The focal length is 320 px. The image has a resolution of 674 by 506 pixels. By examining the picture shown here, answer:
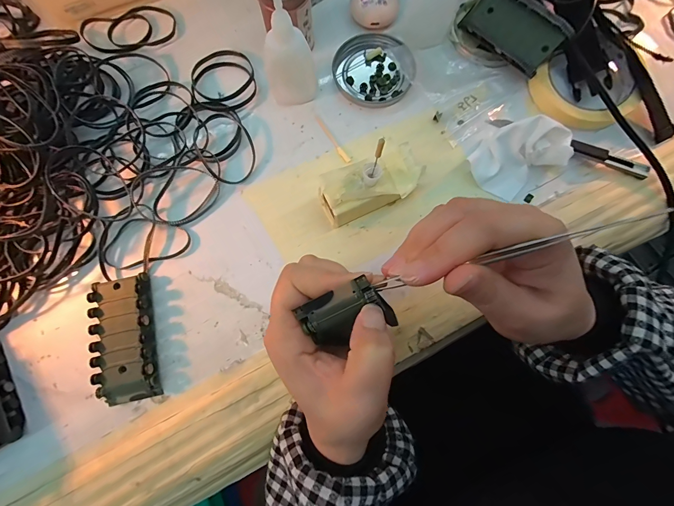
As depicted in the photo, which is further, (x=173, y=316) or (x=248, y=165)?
(x=248, y=165)

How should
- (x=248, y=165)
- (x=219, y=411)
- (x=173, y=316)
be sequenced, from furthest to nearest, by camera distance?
(x=248, y=165) > (x=173, y=316) > (x=219, y=411)

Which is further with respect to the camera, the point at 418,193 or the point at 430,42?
the point at 430,42

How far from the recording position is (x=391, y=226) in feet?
0.935

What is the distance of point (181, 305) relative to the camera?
0.272 meters

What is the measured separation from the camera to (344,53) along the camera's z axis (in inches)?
12.59

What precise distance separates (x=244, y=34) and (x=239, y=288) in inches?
10.41

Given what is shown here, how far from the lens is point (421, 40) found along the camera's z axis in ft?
1.034

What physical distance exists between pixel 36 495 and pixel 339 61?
1.432ft

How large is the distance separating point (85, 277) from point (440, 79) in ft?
1.203

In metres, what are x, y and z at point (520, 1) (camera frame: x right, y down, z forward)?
(0.166, -0.227, 0.290)

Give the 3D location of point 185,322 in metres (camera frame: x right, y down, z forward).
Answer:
(-0.127, 0.058, 0.269)

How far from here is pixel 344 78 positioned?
31.9 centimetres

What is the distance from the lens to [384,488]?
0.193m

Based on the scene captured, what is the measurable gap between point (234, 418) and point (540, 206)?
1.033 feet

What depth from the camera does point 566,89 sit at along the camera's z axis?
12.43 inches

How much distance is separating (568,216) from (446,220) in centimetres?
19.7

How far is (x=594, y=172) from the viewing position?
29.4 cm

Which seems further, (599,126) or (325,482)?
(599,126)

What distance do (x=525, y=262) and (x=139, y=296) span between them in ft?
0.895

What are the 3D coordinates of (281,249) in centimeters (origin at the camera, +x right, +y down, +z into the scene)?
(-4.8, -0.3, 28.1)

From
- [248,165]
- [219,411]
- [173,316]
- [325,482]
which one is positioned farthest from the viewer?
[248,165]

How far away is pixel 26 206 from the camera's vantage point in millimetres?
275
